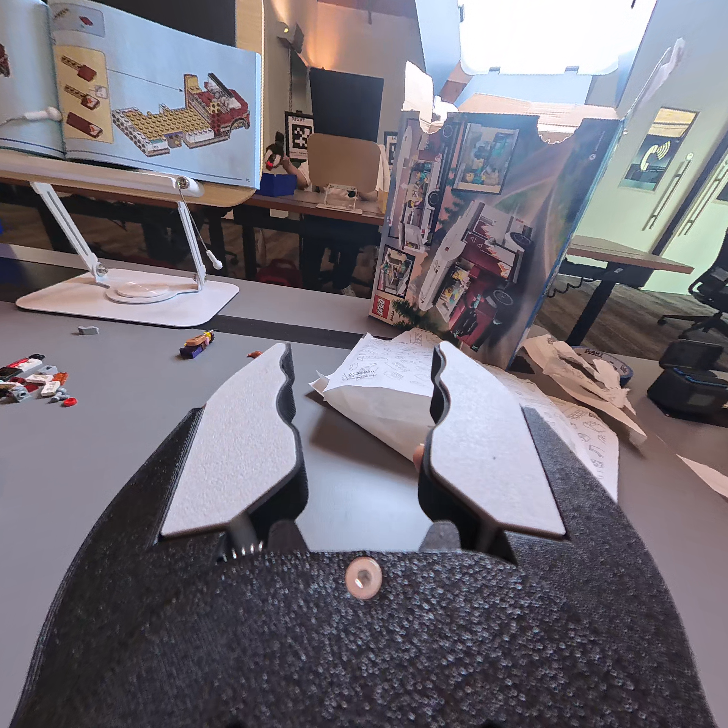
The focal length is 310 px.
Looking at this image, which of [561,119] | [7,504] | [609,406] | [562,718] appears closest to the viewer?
[562,718]

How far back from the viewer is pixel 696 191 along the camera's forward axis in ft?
12.175

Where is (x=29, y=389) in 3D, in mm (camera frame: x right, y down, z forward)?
(-285, 22, 260)

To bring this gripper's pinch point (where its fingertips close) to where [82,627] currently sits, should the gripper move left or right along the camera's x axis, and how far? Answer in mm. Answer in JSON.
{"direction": "left", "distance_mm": 43}

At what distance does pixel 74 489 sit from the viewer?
0.197 m

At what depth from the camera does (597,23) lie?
34.7cm

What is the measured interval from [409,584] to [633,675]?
0.031 metres

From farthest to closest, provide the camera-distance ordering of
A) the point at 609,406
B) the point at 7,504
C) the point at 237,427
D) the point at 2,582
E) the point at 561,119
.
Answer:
1. the point at 561,119
2. the point at 609,406
3. the point at 7,504
4. the point at 2,582
5. the point at 237,427

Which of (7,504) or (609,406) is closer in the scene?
(7,504)

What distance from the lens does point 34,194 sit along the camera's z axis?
5.091 feet

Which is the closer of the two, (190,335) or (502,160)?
(502,160)

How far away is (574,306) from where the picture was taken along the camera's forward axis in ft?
10.613

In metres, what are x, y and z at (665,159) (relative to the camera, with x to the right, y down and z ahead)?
(3.599, -2.446, 3.645)

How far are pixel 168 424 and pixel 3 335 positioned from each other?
0.240m

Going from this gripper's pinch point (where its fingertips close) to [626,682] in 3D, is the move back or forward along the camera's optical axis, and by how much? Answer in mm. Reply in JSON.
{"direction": "back", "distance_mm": 105}

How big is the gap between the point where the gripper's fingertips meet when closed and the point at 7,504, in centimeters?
23.7

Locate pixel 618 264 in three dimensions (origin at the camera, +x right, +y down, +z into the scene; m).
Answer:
(1.324, -0.515, 1.588)

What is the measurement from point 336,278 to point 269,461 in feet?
7.232

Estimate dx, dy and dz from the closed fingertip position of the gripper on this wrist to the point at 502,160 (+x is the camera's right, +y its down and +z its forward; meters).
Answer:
(0.141, -0.199, 0.168)

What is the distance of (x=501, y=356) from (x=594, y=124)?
0.232 metres

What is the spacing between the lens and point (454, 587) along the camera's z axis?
4.8cm

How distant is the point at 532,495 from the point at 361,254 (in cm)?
331.4

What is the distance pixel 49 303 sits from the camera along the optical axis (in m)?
0.379

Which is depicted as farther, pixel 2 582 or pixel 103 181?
pixel 103 181

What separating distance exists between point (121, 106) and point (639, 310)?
459.3cm

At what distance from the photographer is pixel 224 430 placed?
8.2 centimetres

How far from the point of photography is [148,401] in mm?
270
